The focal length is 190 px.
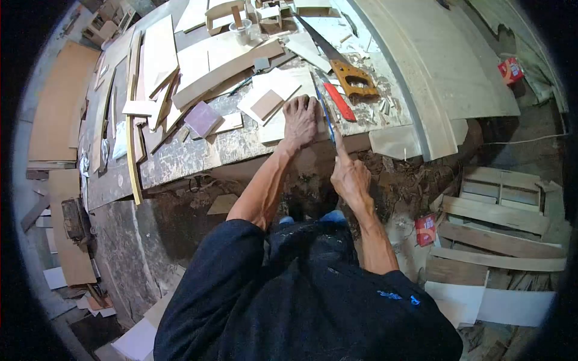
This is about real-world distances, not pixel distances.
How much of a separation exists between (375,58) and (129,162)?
3.129ft

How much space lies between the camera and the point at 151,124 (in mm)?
431

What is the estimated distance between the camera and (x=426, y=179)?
4.377 ft

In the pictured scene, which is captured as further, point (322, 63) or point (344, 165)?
point (322, 63)

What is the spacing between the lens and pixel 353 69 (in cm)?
47.6

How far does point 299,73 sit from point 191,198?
1.334 meters

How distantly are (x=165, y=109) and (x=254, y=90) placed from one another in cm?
30.9

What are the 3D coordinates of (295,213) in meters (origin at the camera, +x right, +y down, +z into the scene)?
(-0.001, 0.252, 1.338)

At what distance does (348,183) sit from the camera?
359mm

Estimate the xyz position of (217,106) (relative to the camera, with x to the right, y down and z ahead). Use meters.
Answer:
(-0.236, -0.221, 0.493)

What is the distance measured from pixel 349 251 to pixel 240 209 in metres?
0.319

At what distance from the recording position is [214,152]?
1.611ft

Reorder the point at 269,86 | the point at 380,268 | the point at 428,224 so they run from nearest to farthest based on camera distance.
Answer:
1. the point at 380,268
2. the point at 269,86
3. the point at 428,224

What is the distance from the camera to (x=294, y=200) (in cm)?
133.8

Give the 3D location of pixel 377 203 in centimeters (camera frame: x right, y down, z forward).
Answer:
(66.5, 19.7, 138.0)

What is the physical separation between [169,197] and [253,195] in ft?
4.967

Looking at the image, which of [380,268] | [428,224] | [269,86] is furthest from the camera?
[428,224]

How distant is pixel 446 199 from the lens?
1.273m

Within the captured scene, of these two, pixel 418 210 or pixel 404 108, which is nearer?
pixel 404 108

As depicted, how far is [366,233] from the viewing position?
1.112 ft

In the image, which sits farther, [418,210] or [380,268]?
[418,210]

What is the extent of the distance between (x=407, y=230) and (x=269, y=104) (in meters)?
1.492

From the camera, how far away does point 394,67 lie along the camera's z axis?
0.484m
